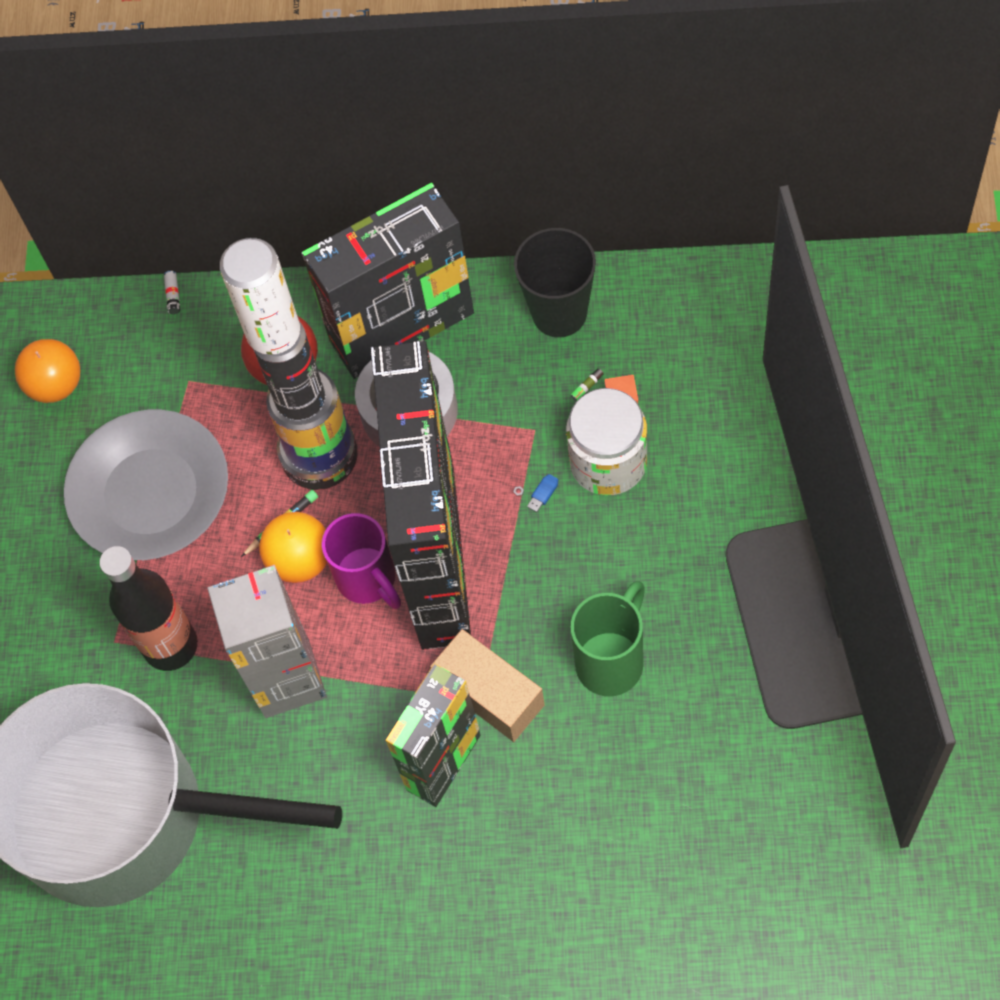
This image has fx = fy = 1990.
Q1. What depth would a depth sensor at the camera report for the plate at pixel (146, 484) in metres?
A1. Roughly 2.18 meters

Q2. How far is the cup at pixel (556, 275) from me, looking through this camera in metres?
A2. Roughly 2.22 meters

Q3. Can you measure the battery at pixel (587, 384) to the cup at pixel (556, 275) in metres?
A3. Roughly 0.13 meters

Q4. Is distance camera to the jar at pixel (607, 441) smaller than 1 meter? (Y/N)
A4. N

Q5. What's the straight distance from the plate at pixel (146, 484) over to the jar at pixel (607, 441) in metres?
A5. Roughly 0.52 meters

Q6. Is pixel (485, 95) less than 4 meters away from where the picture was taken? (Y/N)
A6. Y

